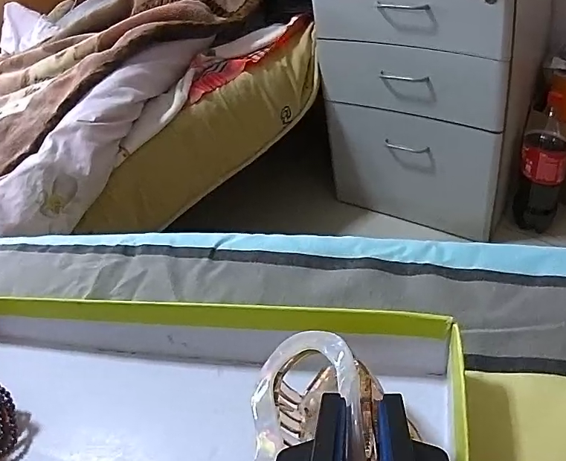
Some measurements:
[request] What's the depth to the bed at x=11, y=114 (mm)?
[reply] It's about 841 mm away.
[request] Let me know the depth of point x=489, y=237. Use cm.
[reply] Somewhere near 91.7 cm.
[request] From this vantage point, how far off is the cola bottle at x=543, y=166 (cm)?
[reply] Its depth is about 81.0 cm.
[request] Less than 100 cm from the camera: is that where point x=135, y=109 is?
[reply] Yes
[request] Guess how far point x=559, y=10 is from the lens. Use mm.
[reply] About 885 mm.
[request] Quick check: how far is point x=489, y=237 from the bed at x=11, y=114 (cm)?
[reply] Roughly 107.1 cm in a straight line.
